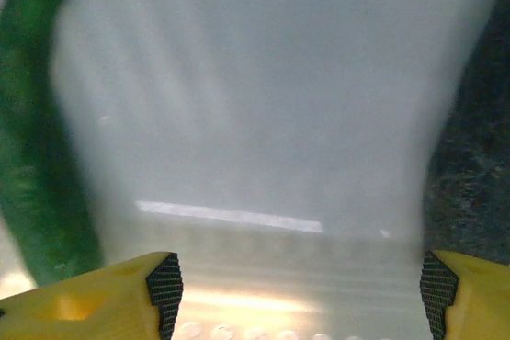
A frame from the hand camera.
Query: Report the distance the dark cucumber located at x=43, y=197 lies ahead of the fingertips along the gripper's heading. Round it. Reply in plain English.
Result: The forward offset of the dark cucumber located at x=43, y=197 from the gripper's fingertips along the gripper's pointing direction is 5 centimeters.
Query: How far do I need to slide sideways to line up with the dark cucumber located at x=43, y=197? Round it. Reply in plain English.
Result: The left/right gap between the gripper fingers and the dark cucumber located at x=43, y=197 measures 10 centimeters to the left.
